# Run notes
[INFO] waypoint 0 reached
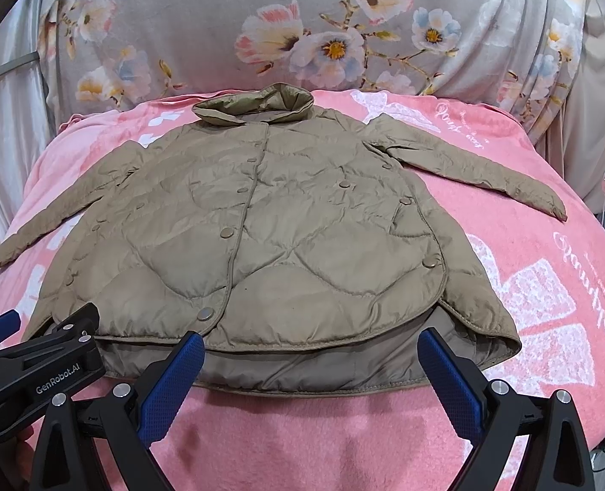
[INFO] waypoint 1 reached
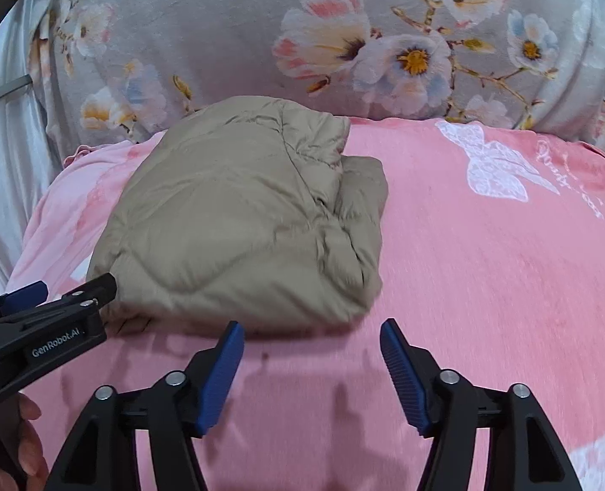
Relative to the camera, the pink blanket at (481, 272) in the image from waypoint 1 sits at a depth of 204mm.
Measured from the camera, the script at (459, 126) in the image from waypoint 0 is 619mm away.
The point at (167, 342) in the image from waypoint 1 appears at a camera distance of 195mm.
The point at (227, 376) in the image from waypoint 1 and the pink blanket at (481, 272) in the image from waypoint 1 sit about 228mm from each other.
